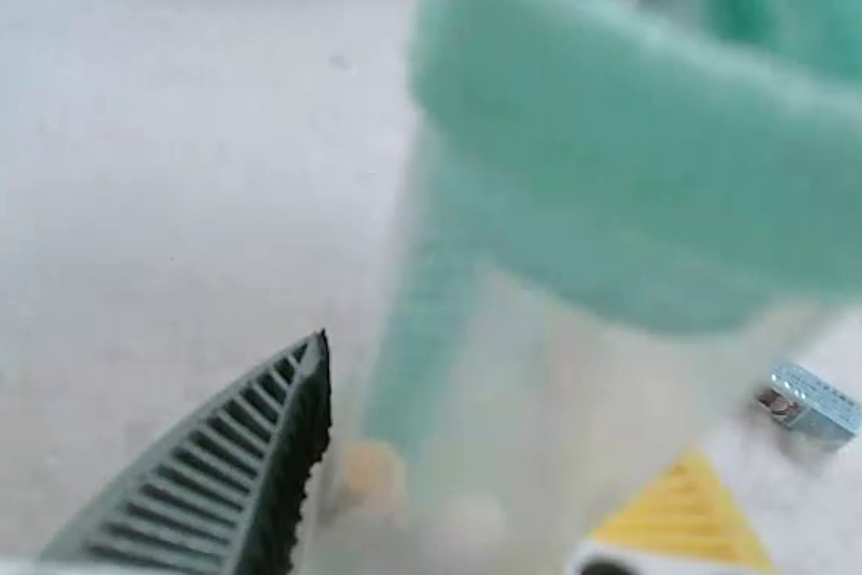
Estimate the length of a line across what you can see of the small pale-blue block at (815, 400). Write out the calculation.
Actual size ≈ 2.2 cm
Edges: (796, 433), (826, 382)
Size in the image = sqrt((826 - 796)^2 + (433 - 382)^2) = 59 px
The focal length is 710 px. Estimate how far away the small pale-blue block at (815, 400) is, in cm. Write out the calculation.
Distance = focal length * actual size / size in the image = 710 * 2.2 / 59 = 26.5 cm
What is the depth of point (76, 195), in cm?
30.1
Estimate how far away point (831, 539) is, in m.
0.231
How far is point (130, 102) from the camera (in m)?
0.341
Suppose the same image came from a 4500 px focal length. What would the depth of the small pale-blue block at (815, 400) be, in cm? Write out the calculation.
Distance = focal length * actual size / size in the image = 4500 * 2.2 / 59 = 167.8 cm
